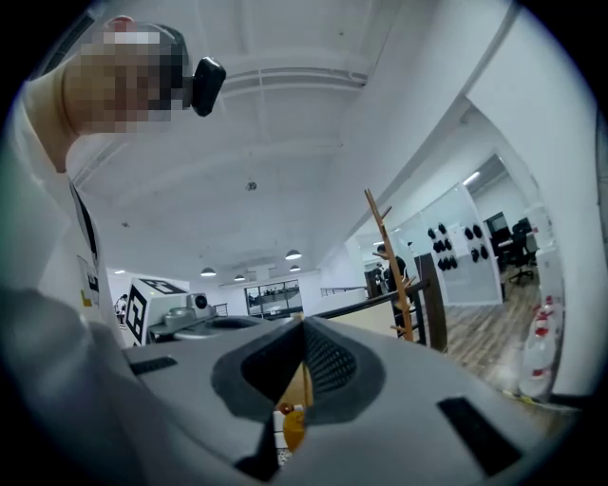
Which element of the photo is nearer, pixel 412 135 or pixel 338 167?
pixel 412 135

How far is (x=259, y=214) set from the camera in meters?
3.98

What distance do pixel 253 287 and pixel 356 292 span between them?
491.6 cm

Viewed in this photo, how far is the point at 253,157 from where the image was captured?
92.09 inches

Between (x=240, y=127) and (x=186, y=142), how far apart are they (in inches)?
38.49

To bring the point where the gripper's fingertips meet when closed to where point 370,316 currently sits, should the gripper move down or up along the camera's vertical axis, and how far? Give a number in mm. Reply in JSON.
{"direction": "down", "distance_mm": 539}

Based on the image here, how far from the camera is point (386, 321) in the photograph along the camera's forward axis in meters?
1.02

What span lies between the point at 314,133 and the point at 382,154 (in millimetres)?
1346

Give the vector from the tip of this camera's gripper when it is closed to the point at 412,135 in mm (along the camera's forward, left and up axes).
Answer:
(894, -1058, 1115)

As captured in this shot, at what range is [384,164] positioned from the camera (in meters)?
1.53

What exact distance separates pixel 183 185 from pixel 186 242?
2.67 meters

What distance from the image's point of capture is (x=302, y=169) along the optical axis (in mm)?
2887

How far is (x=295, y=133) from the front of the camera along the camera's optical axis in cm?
213.2

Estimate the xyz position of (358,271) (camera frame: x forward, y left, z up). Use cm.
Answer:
(380.9, -148.8, -78.2)

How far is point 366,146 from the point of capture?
1767 mm

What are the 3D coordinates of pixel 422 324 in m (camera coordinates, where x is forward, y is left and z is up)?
(1.095, -1.183, -0.812)

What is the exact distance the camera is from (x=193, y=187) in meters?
2.51

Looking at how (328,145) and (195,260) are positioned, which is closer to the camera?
(328,145)

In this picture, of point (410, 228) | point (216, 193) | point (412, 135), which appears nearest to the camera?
point (412, 135)

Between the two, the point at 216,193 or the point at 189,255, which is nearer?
the point at 216,193

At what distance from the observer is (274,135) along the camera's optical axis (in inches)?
82.27

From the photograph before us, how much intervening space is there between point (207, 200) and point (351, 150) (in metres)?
3.28

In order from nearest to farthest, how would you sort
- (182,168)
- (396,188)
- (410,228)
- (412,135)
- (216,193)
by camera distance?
(412,135), (396,188), (182,168), (216,193), (410,228)

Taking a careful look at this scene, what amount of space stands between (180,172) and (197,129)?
98.2 cm

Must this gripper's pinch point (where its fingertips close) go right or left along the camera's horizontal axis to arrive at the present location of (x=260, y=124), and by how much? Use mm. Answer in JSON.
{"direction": "left", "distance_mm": 703}

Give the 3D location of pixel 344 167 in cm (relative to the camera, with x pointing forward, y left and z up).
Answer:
(254.5, -76.4, 148.6)

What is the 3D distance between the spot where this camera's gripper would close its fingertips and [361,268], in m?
4.11
